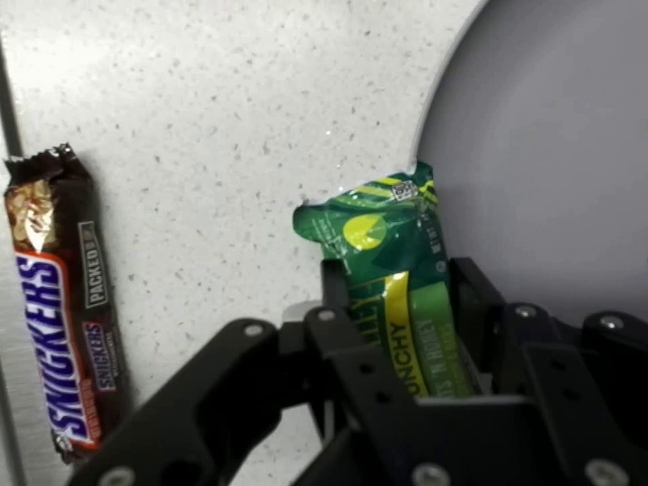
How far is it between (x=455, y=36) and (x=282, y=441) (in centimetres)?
19.6

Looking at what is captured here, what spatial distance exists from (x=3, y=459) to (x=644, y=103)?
32.9 centimetres

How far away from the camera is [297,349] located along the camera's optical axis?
12.1 cm

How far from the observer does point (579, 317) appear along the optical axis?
0.724 feet

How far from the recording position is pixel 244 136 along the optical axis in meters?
0.212

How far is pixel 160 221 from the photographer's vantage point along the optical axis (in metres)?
0.217

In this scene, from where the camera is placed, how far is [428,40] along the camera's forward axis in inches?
8.19

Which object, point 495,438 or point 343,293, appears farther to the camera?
point 343,293

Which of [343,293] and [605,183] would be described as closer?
[343,293]

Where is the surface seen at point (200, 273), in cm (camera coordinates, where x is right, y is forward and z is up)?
(-5.5, 22.0, -1.4)

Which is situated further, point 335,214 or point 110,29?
point 110,29

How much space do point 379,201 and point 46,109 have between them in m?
0.153

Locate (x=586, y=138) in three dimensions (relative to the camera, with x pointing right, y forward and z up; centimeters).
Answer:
(11.1, 21.1, 4.4)

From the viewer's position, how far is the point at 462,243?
0.214 meters

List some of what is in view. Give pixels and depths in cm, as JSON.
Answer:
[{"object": "green snack bar", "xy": [381, 233], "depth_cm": 16.1}]

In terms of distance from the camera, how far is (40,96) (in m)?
0.210

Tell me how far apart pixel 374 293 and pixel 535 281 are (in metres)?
0.096

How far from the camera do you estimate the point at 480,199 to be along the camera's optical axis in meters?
0.213
